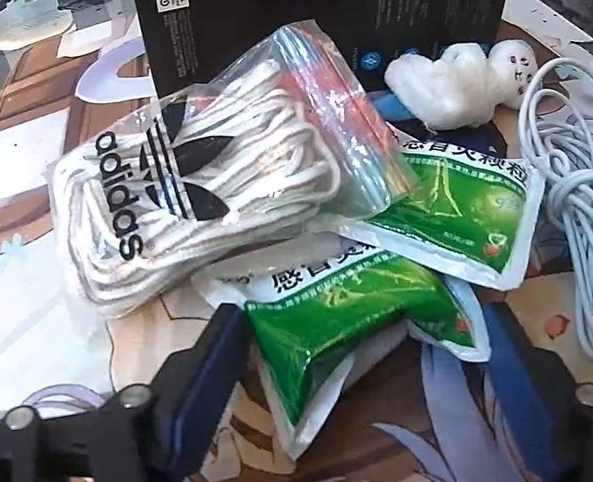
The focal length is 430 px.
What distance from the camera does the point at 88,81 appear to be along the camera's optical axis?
230mm

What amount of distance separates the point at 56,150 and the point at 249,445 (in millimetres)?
170

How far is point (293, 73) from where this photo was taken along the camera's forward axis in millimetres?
139

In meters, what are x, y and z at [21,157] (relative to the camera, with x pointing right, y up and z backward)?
(-0.149, 0.039, -0.192)

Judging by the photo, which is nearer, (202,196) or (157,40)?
(202,196)

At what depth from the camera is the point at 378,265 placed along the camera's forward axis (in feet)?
0.396

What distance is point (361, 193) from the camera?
131 mm

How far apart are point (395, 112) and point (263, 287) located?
0.103 meters

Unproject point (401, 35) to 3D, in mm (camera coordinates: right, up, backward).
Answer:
(48, 97, -182)

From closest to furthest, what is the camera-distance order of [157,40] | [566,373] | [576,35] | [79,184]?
[566,373] < [79,184] < [157,40] < [576,35]

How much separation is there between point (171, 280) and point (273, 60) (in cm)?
8.3

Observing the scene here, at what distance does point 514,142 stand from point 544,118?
1.36 inches

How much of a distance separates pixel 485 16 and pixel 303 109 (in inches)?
4.95

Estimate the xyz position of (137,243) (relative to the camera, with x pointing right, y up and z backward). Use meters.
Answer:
(-0.047, -0.001, -0.122)

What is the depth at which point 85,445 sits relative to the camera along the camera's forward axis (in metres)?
0.070

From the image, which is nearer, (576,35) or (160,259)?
(160,259)

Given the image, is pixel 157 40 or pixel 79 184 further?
pixel 157 40

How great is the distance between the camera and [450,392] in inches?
4.62

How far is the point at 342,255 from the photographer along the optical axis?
12.5cm

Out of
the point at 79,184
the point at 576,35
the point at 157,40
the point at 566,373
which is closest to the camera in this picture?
the point at 566,373

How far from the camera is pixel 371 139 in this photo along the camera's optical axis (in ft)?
0.436

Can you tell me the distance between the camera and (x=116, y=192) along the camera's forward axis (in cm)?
12.6

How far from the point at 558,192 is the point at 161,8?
0.542 feet
